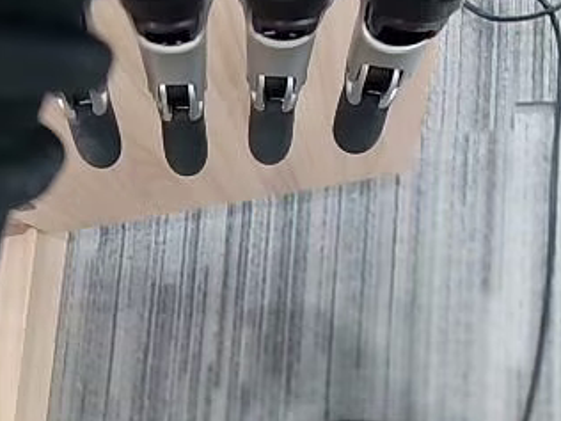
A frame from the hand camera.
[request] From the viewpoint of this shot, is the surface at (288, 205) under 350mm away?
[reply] no
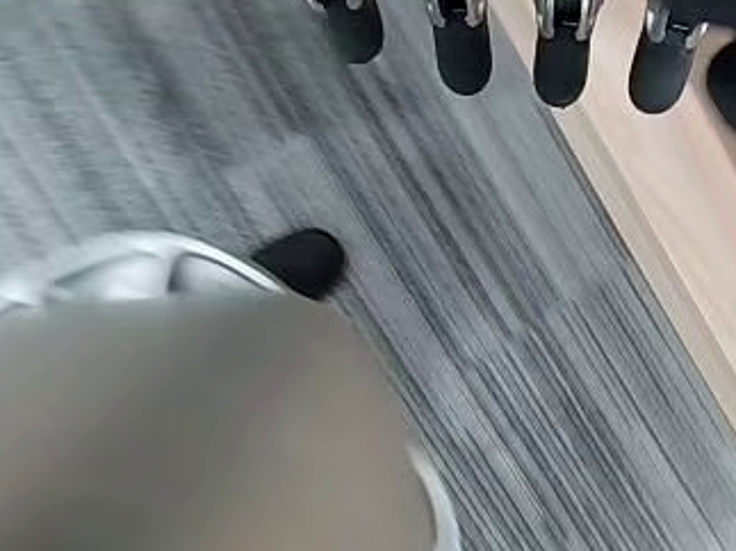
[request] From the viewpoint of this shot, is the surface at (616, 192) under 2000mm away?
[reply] yes
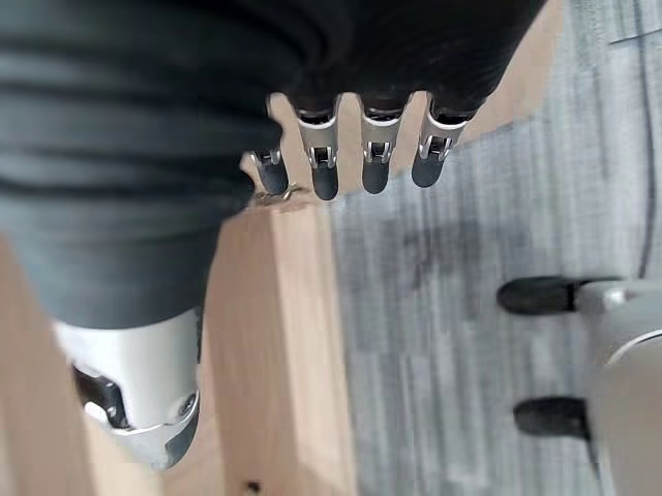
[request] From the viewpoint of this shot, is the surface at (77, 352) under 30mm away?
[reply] no
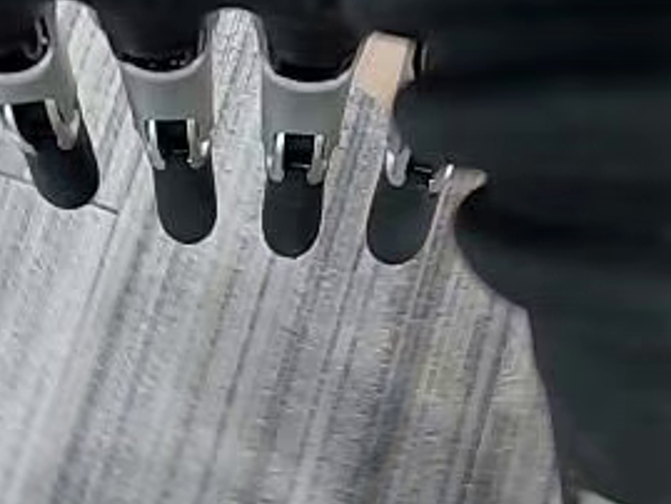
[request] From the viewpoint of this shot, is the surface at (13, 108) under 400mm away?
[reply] yes
